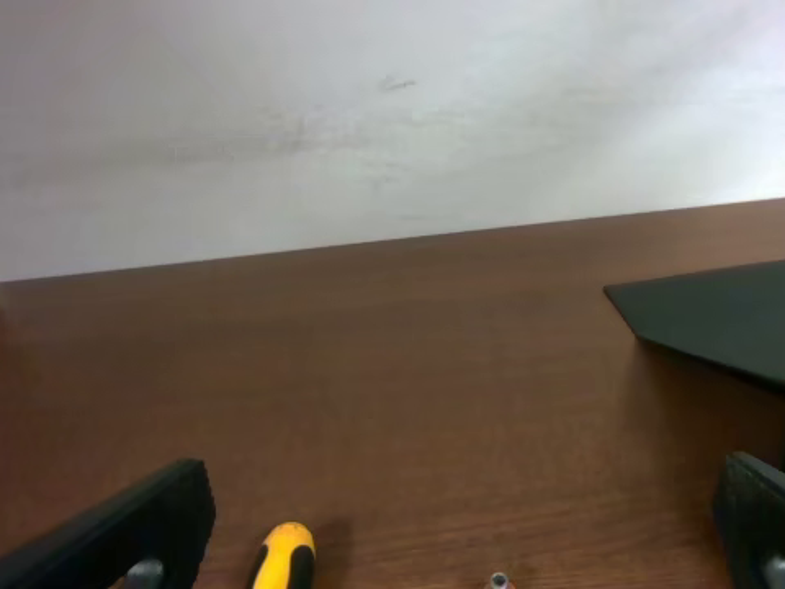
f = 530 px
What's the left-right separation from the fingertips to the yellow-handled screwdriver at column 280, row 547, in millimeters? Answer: 86 millimeters left or so.
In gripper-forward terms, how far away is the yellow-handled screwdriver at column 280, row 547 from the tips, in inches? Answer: 3.9 inches ahead.
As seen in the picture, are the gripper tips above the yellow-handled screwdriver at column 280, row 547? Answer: Yes.
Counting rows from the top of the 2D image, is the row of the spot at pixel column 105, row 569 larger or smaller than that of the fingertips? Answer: The row number is larger for the spot at pixel column 105, row 569.
